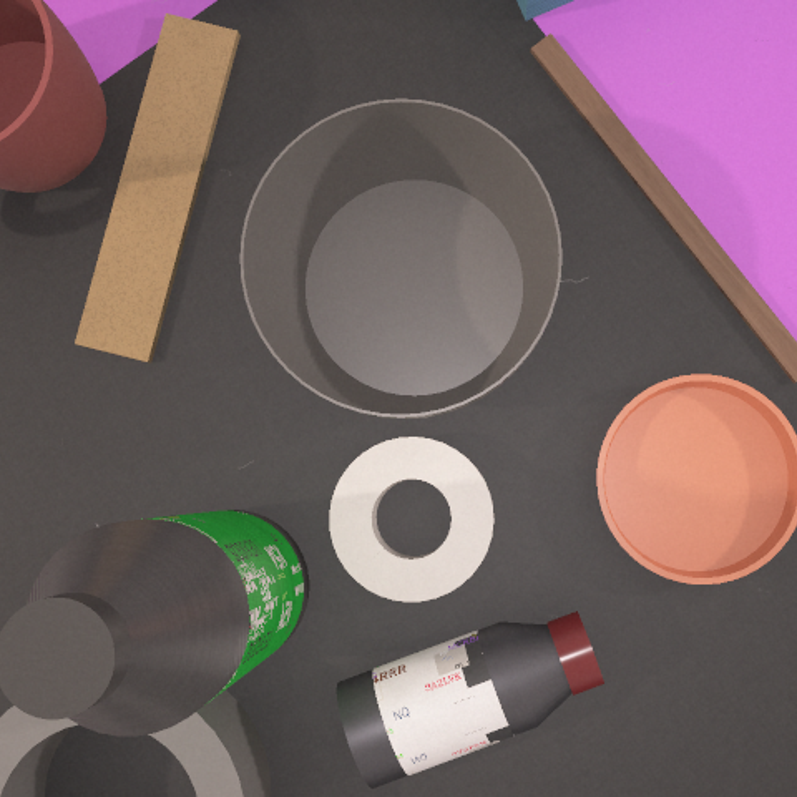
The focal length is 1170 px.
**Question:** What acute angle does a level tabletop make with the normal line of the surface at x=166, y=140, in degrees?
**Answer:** 90 deg

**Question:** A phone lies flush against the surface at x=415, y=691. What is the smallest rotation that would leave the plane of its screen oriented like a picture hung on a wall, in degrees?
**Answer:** 61 deg

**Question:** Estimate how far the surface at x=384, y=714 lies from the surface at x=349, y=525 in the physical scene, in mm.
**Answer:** 76 millimetres

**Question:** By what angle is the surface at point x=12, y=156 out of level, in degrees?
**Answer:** 89 deg

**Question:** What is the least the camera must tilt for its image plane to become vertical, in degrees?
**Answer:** 84 deg

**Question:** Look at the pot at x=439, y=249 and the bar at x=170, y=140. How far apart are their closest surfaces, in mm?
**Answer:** 50 millimetres

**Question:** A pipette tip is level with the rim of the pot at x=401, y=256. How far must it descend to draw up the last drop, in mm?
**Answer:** 67 millimetres

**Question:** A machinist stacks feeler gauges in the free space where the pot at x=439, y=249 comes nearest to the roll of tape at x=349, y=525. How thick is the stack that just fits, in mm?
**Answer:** 11 millimetres

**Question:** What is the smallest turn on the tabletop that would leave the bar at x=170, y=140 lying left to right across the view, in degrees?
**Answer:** 76 deg

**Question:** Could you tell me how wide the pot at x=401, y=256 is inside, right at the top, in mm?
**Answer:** 114 millimetres

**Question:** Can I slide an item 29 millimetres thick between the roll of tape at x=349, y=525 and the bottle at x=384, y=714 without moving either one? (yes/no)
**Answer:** no

